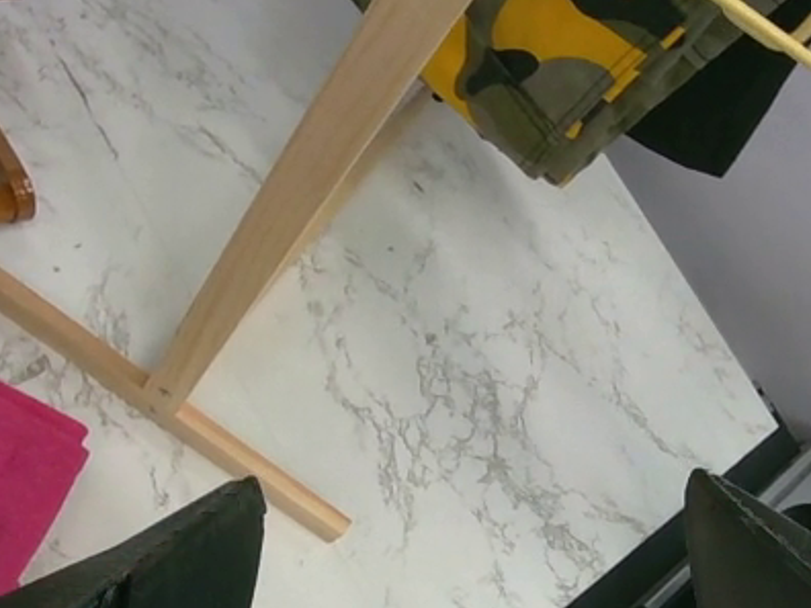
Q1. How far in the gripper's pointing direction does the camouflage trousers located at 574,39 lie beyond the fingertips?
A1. About 370 millimeters along the axis.

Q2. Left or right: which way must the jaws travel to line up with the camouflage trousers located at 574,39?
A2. Going by the photo, right.

